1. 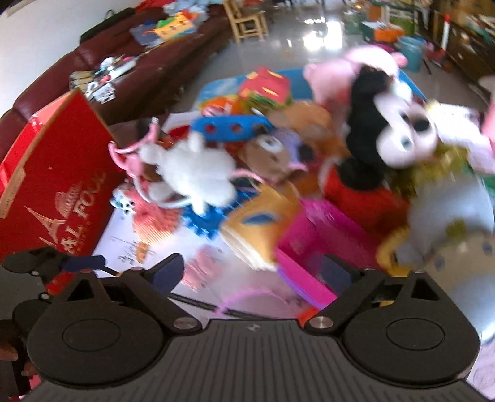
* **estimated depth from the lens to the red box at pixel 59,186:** 32 centimeters
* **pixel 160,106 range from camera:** 139 centimeters
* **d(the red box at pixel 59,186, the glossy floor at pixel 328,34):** 279 centimeters
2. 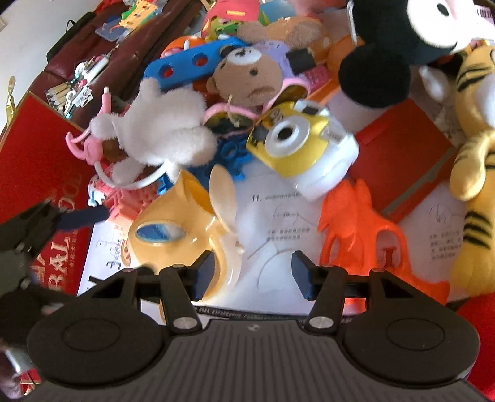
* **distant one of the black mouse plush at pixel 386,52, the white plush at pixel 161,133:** the white plush
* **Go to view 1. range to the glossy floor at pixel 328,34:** 202 centimeters
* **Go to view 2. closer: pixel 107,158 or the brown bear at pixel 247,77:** the brown bear at pixel 247,77
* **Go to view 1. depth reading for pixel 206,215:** 34 centimeters
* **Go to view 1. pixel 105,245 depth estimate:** 36 centimeters
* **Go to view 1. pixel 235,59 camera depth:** 195 centimeters
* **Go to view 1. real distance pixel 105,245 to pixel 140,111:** 114 centimeters
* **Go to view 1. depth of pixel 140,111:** 121 centimeters
